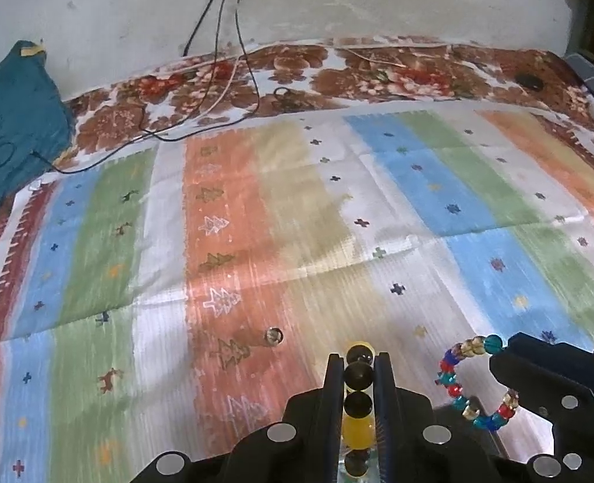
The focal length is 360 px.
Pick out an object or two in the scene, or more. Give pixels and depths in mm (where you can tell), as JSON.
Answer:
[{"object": "loose bead", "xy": [272, 335], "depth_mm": 353}, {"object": "multicolor bead bracelet", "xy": [470, 383]}]

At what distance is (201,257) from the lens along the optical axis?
0.44 m

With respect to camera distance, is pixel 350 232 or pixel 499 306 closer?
pixel 499 306

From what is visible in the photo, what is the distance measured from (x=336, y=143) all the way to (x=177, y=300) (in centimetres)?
39.4

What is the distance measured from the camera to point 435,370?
310 millimetres

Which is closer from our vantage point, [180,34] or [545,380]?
[545,380]

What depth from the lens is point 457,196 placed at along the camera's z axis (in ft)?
1.65

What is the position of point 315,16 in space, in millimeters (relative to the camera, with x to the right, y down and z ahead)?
(26, -647, 881)

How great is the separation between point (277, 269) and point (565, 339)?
0.35 m

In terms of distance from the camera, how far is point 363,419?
106 millimetres

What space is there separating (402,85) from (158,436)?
2.899 ft

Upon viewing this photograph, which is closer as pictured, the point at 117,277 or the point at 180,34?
the point at 117,277

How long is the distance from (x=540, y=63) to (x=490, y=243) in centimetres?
90.3

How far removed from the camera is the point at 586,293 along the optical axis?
35.3cm

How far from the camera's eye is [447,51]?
923 millimetres

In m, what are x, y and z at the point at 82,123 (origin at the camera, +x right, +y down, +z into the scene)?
(-0.556, -0.307, 0.762)

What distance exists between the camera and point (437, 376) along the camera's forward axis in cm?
30.6

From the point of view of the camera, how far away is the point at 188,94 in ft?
2.64
